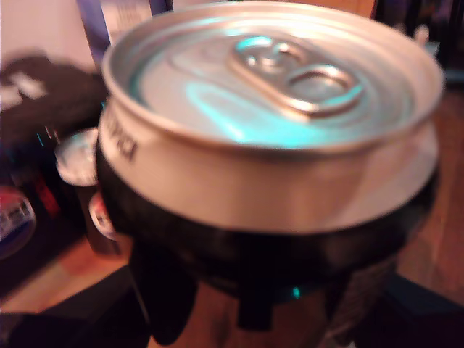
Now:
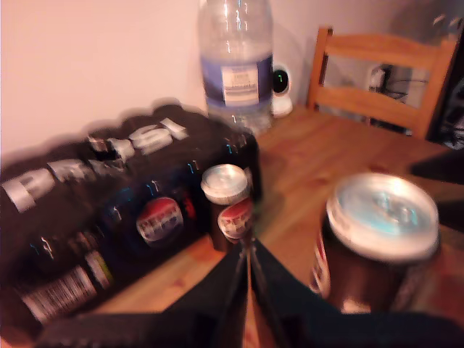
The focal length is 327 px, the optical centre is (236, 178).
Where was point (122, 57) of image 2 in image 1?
out of view
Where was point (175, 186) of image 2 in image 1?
[17, 167]
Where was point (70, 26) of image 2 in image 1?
out of view
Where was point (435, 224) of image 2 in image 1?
moved
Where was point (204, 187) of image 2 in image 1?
[59, 164]
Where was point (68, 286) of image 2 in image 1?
out of view
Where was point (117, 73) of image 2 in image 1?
out of view
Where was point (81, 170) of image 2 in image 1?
out of view
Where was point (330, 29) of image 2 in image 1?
out of view
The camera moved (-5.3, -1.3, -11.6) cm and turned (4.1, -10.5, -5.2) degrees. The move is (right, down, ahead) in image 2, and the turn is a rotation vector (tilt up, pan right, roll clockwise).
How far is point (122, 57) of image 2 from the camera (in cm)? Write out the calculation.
Match in image 1: out of view, so can't triangulate
Estimated depth ≈ 58.9 cm
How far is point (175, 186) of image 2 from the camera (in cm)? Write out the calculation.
Match in image 1: (17, 167)
Lens distortion: small
With the camera's turn undone = (17, 167) rotated by (-4.1, 10.5, 5.2) degrees = (96, 175)
Shift in x = 96 - 175 = -79 px
Pixels from centre = 96 - 236 = -140 px
Depth = (focal length × move right - pixels from centre × move ahead) / shift = (327 × (-5.3) - (-140) × (-11.6)) / (-79) = (-1733.1 - 1624) / (-79) = -3357.1 / (-79) = 42.5 cm
